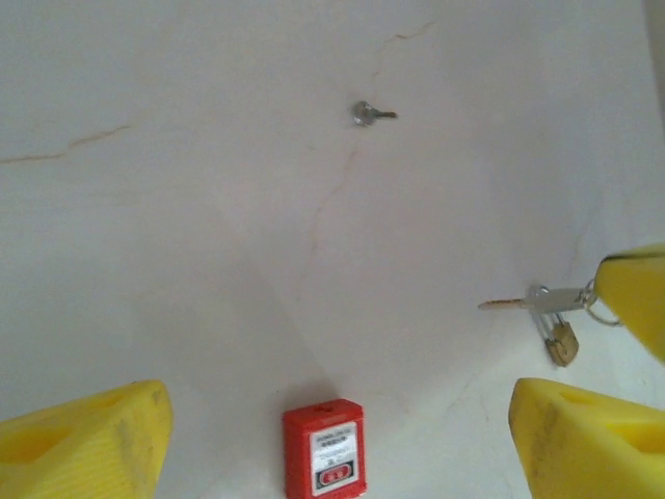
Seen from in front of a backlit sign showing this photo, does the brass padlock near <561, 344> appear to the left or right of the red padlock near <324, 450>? Right
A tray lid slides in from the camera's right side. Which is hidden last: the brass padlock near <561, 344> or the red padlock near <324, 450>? The red padlock
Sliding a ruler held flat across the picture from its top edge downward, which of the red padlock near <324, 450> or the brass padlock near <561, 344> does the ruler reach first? The brass padlock
